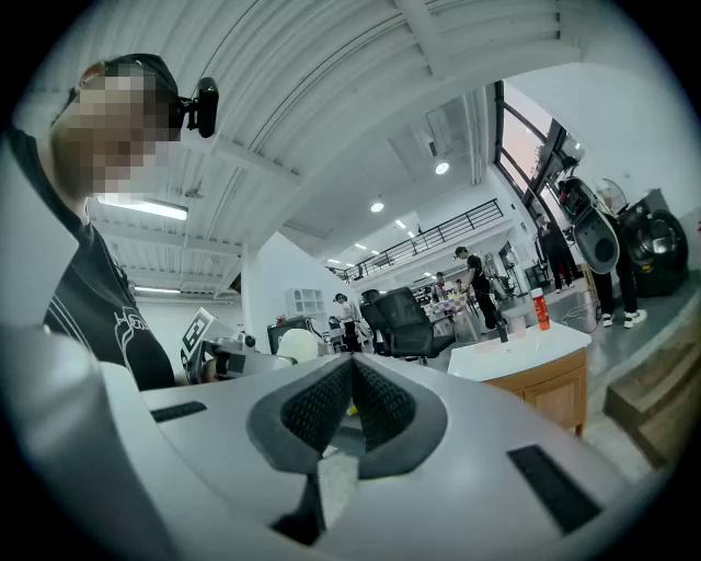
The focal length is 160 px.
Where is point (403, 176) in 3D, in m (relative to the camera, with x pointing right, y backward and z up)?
(1.960, -5.768, 3.847)

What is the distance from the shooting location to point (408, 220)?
7428 millimetres

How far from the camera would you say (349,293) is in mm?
5912

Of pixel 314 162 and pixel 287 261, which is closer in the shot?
pixel 314 162

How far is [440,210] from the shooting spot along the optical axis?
6372 millimetres

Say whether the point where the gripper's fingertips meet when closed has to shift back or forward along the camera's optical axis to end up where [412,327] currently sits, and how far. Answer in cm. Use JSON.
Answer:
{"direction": "forward", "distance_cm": 125.4}

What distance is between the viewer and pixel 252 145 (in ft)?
4.226

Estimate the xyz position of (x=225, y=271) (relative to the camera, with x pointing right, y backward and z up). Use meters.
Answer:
(-3.143, -3.472, 0.106)

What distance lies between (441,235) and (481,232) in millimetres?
1538

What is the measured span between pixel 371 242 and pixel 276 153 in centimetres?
716.0

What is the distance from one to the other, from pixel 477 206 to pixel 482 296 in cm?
512.3

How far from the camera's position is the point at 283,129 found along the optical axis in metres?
1.254

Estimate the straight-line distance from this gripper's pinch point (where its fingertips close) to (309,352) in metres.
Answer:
0.079

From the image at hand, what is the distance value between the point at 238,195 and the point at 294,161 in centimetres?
89.0

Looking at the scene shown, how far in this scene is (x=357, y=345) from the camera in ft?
11.789

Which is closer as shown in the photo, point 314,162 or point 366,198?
point 314,162

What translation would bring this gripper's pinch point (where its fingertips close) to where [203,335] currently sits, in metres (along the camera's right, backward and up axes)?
(-0.181, -0.052, -0.023)

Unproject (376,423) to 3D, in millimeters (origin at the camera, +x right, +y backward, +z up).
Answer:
(14, -79, -88)

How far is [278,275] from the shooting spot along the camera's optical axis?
3.757 meters

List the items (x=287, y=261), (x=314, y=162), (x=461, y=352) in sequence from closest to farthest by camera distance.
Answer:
(x=461, y=352)
(x=314, y=162)
(x=287, y=261)

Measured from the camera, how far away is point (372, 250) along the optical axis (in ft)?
28.374

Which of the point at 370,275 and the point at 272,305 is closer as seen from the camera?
the point at 272,305

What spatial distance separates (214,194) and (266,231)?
3.041 feet

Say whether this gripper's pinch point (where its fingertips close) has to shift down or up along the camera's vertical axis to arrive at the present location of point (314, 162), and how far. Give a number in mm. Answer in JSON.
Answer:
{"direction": "up", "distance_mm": 1325}

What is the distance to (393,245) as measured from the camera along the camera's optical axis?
826.4 centimetres

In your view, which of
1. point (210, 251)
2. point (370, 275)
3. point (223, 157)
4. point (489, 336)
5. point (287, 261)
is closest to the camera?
point (223, 157)

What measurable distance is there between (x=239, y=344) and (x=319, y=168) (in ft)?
6.211
